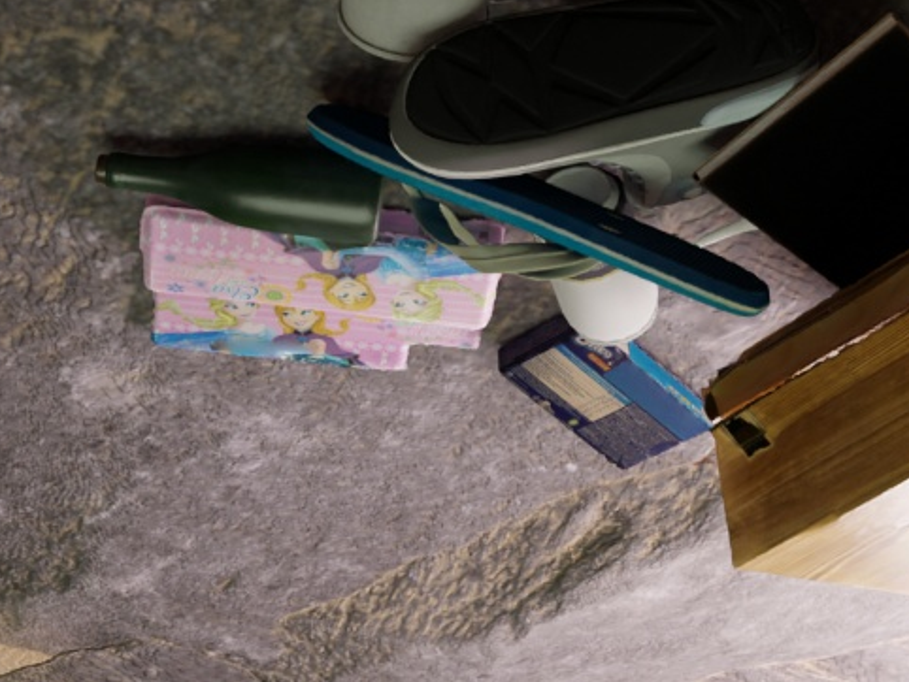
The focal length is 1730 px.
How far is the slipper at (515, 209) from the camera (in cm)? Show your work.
Edge pixels: (307, 119), (768, 300)
True size across the view ≈ 28.6 cm
Size in the image = sqrt((768 - 307)^2 + (300 - 119)^2) = 495 px
Distance = focal length * true size / size in the image = 1730 * 28.6 / 495 = 100.0 cm
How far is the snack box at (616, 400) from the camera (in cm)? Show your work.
Edge pixels: (531, 327), (678, 445)
True size across the view ≈ 13.4 cm
Size in the image = sqrt((678 - 531)^2 + (445 - 327)^2) = 189 px
Distance = focal length * true size / size in the image = 1730 * 13.4 / 189 = 122.7 cm
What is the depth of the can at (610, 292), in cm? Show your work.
Edge pixels: (565, 168), (624, 345)
True size across the view ≈ 12.0 cm
Size in the image = sqrt((624 - 565)^2 + (345 - 168)^2) = 187 px
Distance = focal length * true size / size in the image = 1730 * 12.0 / 187 = 111.0 cm
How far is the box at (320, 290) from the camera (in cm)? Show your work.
Edge pixels: (143, 269), (480, 343)
True size across the view ≈ 22.9 cm
Size in the image = sqrt((480 - 143)^2 + (343 - 269)^2) = 345 px
Distance = focal length * true size / size in the image = 1730 * 22.9 / 345 = 114.8 cm
